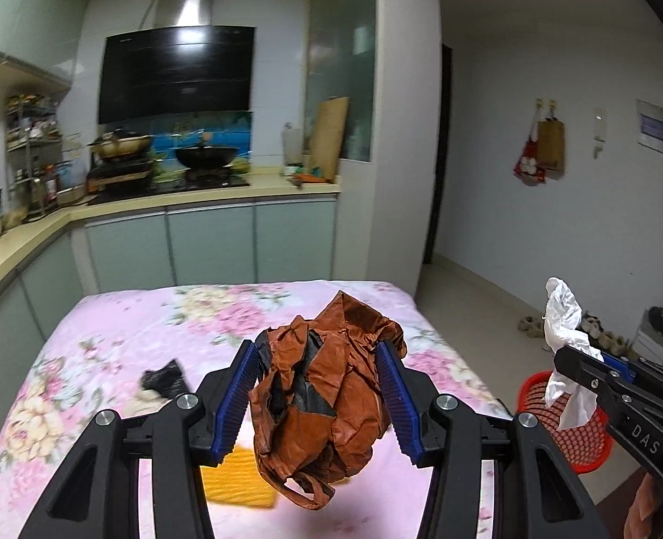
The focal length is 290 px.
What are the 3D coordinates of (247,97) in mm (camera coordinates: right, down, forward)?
(-434, -921, 1294)

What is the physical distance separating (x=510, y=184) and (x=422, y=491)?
217.1cm

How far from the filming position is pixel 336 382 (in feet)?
0.300

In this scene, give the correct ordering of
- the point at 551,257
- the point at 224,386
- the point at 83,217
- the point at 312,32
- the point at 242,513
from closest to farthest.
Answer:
the point at 224,386
the point at 242,513
the point at 83,217
the point at 312,32
the point at 551,257

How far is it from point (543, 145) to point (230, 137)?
195.2 centimetres

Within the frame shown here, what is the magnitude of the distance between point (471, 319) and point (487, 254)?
2.212 ft

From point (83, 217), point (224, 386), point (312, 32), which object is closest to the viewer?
point (224, 386)

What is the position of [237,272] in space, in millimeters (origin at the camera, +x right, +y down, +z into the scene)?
(-405, 12, 1205)

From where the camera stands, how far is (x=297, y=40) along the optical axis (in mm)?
1332

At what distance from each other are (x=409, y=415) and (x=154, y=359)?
37.4 cm

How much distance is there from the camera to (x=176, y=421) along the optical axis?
0.191 ft

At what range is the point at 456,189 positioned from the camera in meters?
2.250

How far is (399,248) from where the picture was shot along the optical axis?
1207mm

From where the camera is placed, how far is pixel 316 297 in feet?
1.689

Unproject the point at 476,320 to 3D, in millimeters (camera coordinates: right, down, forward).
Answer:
(960, 327, 1717)

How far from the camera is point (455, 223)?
233.9 centimetres

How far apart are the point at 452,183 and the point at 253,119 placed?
5.566ft

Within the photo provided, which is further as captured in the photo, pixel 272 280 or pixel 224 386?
pixel 272 280

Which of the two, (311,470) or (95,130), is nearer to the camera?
(311,470)

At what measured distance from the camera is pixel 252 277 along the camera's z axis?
4.096 feet

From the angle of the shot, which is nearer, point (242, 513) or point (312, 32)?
point (242, 513)

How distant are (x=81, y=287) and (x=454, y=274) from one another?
2.596 m

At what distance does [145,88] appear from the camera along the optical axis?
1.011 meters
